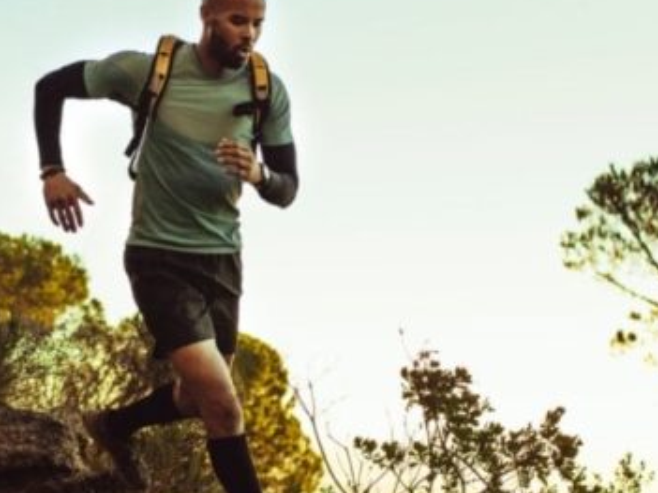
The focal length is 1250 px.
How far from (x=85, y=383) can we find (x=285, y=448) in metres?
18.1

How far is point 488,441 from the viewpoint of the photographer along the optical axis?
24.1ft

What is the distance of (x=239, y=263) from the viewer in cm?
543

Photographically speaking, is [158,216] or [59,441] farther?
[59,441]

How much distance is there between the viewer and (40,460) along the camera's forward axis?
6.58 m

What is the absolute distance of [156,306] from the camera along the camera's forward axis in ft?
16.6

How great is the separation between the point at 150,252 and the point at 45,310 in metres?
23.9

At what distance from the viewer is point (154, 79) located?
17.0 ft

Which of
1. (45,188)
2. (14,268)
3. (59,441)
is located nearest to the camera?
(45,188)

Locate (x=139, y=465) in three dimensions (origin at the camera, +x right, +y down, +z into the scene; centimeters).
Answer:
(-103, 120, 674)

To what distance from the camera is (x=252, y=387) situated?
2581cm

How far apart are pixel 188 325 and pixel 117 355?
4.36 meters

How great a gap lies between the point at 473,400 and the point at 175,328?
112 inches

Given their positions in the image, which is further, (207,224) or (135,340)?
(135,340)

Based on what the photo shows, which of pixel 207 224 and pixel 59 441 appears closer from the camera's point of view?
pixel 207 224

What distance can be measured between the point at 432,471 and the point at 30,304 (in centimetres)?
2164

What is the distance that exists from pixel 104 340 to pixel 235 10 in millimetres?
5193

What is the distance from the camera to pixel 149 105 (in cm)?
519

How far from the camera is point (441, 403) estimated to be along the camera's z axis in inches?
292

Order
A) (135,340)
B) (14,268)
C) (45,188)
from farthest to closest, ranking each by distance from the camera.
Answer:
(14,268) > (135,340) > (45,188)

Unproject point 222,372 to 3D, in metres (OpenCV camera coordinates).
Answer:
(-0.43, 0.51, 5.03)

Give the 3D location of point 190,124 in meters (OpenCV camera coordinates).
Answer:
(-0.58, -0.51, 5.19)

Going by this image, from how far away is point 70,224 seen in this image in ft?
16.5
